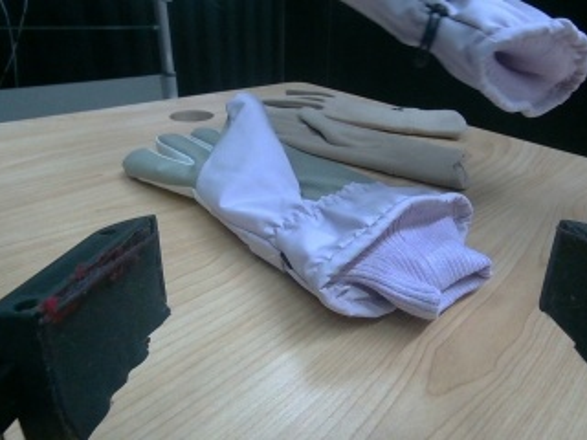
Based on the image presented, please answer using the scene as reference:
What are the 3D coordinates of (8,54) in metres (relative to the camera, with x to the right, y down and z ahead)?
(-0.870, -0.508, 1.259)

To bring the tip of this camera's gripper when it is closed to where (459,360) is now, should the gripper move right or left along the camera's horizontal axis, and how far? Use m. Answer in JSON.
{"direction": "right", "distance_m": 0.055}

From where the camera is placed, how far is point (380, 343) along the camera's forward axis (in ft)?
0.570

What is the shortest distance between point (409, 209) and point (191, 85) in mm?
1686

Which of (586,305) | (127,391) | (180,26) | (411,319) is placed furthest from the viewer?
(180,26)

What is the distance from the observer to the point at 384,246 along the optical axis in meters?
0.174

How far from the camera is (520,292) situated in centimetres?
20.6

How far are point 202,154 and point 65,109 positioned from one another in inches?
53.64

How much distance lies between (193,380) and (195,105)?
0.416 meters

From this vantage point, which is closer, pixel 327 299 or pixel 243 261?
pixel 327 299

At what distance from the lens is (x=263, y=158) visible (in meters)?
0.248

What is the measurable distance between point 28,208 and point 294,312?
0.200 m

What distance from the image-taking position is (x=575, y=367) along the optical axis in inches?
6.41

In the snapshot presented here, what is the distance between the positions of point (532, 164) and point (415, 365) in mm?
295

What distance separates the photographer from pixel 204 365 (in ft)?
0.534

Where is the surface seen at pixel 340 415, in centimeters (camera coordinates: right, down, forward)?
(1.7, 7.1, 14.4)

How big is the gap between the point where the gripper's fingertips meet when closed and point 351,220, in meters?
0.078

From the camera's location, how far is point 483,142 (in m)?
0.421

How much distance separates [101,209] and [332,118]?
26.9cm

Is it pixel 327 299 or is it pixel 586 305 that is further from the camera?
pixel 327 299

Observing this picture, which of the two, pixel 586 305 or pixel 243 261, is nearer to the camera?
pixel 586 305

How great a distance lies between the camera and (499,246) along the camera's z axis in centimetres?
24.4

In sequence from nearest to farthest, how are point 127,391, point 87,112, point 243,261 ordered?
point 127,391 < point 243,261 < point 87,112

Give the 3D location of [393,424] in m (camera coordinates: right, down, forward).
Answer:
(0.036, 0.074, 0.141)

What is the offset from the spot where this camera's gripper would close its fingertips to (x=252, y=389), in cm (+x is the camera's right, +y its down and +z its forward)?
(-3.2, 5.7, 4.1)

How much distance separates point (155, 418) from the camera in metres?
0.142

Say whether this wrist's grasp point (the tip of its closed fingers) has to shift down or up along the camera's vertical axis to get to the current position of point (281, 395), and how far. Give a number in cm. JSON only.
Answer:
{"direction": "down", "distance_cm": 5.9}
